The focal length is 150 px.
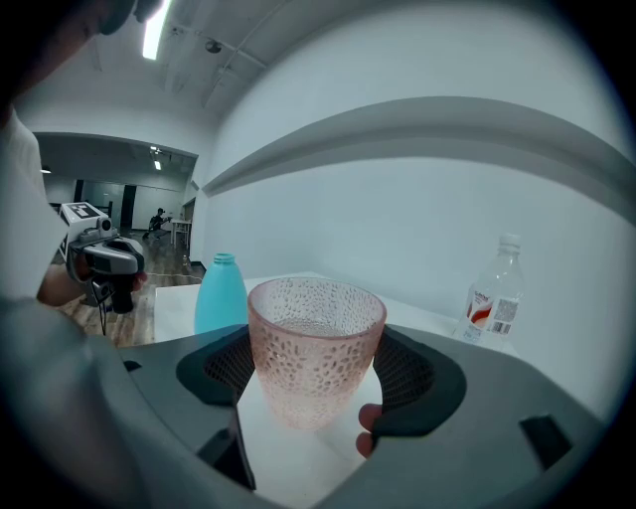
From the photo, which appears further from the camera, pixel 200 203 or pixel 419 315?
pixel 200 203

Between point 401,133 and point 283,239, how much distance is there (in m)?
0.854

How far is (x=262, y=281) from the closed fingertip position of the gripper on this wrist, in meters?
0.423

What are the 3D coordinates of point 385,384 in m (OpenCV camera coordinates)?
(0.039, 0.074, 0.063)

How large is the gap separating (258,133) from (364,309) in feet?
4.545

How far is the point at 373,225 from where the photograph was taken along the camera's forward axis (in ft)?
1.942

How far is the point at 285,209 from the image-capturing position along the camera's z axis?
0.952 m

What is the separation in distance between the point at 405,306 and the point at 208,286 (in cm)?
54.3

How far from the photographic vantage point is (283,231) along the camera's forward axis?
0.963m

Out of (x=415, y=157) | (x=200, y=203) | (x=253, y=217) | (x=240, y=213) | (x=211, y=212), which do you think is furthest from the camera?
(x=200, y=203)

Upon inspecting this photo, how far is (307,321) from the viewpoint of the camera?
0.104 m

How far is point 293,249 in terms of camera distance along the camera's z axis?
89.9 cm

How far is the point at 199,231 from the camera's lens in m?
2.530

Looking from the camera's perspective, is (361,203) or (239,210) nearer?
(361,203)

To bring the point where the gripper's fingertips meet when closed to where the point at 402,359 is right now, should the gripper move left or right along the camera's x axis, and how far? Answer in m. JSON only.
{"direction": "right", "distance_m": 0.048}

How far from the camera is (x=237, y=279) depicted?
0.168 metres

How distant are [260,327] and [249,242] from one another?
1337 mm

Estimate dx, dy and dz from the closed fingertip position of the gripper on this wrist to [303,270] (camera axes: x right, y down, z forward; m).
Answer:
(-0.060, 0.055, 0.735)

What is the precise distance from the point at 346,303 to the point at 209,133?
398.0 cm

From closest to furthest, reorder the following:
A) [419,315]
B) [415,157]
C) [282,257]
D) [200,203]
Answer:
[419,315] < [415,157] < [282,257] < [200,203]

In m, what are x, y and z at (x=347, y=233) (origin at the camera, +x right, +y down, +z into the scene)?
(0.145, -0.085, 0.670)

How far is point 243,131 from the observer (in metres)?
1.185

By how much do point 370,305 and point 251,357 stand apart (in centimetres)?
8.0

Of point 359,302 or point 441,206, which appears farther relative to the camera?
point 441,206

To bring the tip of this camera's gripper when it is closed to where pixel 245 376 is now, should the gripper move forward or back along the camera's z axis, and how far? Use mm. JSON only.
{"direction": "back", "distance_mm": 39}

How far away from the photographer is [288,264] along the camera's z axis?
92.7cm

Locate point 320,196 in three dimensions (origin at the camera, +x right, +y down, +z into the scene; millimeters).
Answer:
(27, -294, 769)
